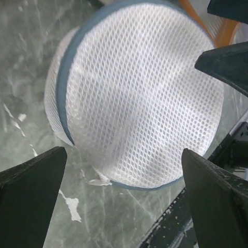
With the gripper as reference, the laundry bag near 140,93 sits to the right.
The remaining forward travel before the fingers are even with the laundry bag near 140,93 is 0.063 m.
